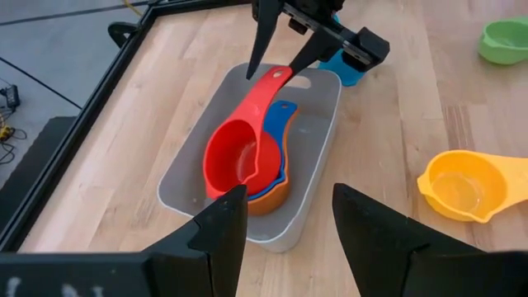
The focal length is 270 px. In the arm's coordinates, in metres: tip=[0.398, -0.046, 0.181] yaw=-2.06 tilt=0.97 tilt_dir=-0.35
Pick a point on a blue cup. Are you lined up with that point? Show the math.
Blue cup: pixel (281, 115)
Going straight down, the gripper lands at: (315, 276)
Offset right in the image: about -0.019 m
Offset up in the image: about 0.157 m
Image right, in the arm's axes = (cos(yaw), sin(yaw)) = (cos(-2.06), sin(-2.06)) = (-0.470, -0.883)
Image up, in the arm's axes = (-sin(yaw), cos(yaw)) = (0.883, -0.470)
Move = offset right * image right + offset up * image up = -0.019 * (-0.470, -0.883) + 0.157 * (0.883, -0.470) = (0.148, -0.057) m
New position = tip + move = (0.398, -0.046) + (0.148, -0.057) = (0.546, -0.103) m
Distance to move = sqrt(0.148^2 + (-0.057)^2) = 0.159 m
Lined up (within 0.02 m)? 0.159 >= 0.02, so no
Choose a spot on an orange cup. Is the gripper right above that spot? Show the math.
Orange cup: pixel (268, 198)
Going straight down, the gripper lands at: (315, 276)
Offset right in the image: about -0.037 m
Offset up in the image: about 0.064 m
Image right, in the arm's axes = (cos(yaw), sin(yaw)) = (cos(-2.06), sin(-2.06)) = (-0.470, -0.883)
Image up, in the arm's axes = (-sin(yaw), cos(yaw)) = (0.883, -0.470)
Move = offset right * image right + offset up * image up = -0.037 * (-0.470, -0.883) + 0.064 * (0.883, -0.470) = (0.074, 0.003) m
New position = tip + move = (0.398, -0.046) + (0.074, 0.003) = (0.472, -0.043) m
Distance to move = sqrt(0.074^2 + 0.003^2) = 0.074 m
Lined up (within 0.02 m)? 0.074 >= 0.02, so no
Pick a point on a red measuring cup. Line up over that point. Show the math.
Red measuring cup: pixel (239, 157)
Going straight down, the gripper lands at: (315, 276)
Offset right in the image: about -0.067 m
Offset up in the image: about 0.114 m
Image right, in the arm's axes = (cos(yaw), sin(yaw)) = (cos(-2.06), sin(-2.06)) = (-0.470, -0.883)
Image up, in the arm's axes = (-sin(yaw), cos(yaw)) = (0.883, -0.470)
Move = offset right * image right + offset up * image up = -0.067 * (-0.470, -0.883) + 0.114 * (0.883, -0.470) = (0.132, 0.006) m
New position = tip + move = (0.398, -0.046) + (0.132, 0.006) = (0.530, -0.040) m
Distance to move = sqrt(0.132^2 + 0.006^2) = 0.132 m
Lined up already (within 0.02 m)? 0.132 >= 0.02, so no
